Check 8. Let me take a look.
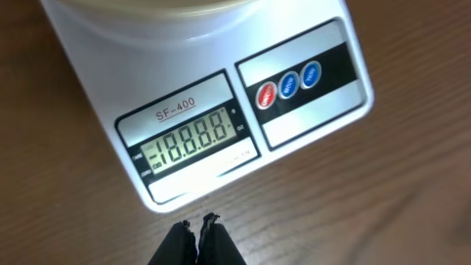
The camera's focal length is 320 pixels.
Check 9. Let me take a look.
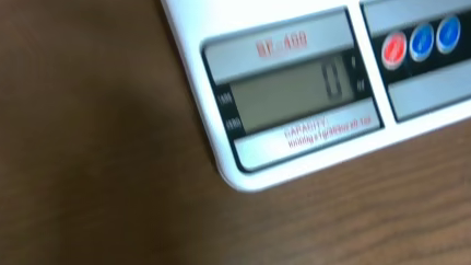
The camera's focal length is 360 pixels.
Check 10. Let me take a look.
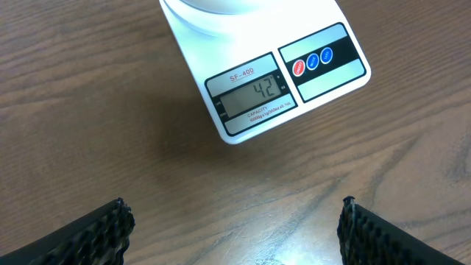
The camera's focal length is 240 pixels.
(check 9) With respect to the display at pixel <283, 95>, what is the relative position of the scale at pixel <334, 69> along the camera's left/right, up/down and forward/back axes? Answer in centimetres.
right: 2, up: 1, forward: 0
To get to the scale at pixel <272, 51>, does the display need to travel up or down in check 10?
up
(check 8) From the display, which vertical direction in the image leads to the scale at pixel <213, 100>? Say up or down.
up
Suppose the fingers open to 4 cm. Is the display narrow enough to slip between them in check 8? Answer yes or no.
yes
